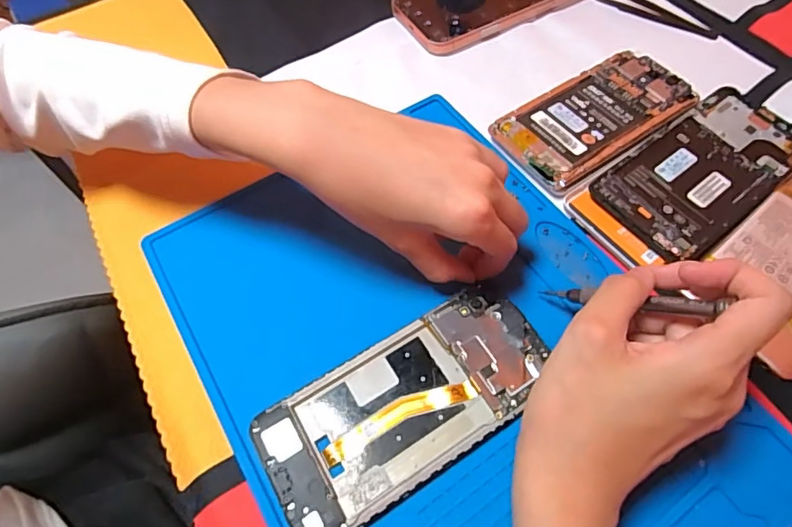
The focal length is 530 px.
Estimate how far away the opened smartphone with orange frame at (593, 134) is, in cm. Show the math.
Edge pixels: (518, 167), (662, 66)
True size ≈ 12.3 cm
Apparent size = sqrt((662 - 518)^2 + (167 - 66)^2) = 176 px
Depth = focal length * true size / apparent size = 530 * 12.3 / 176 = 37.0 cm
